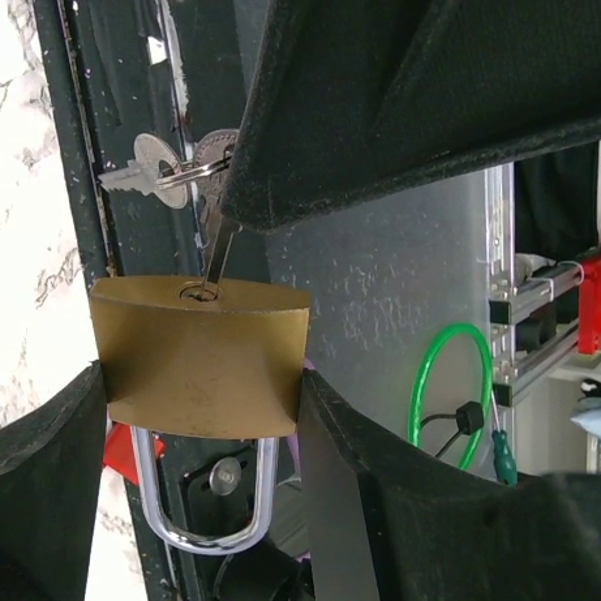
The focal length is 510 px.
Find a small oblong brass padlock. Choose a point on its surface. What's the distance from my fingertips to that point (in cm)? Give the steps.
Where the fingertips would meet: at (207, 383), depth: about 14.9 cm
Small oblong brass padlock: at (194, 368), depth: about 13.3 cm
Ahead = object depth - fingertip depth = 13.3 - 14.9 = -1.6 cm
Right of the fingertips: about -0.3 cm
Down from the fingertips: about -0.6 cm
Distance = sqrt(ahead^2 + right^2 + down^2) = sqrt((-1.6)^2 + (-0.3)^2 + (-0.6)^2) = 1.7 cm
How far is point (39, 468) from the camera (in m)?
0.09
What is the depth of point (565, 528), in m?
0.04
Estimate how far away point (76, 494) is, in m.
0.10
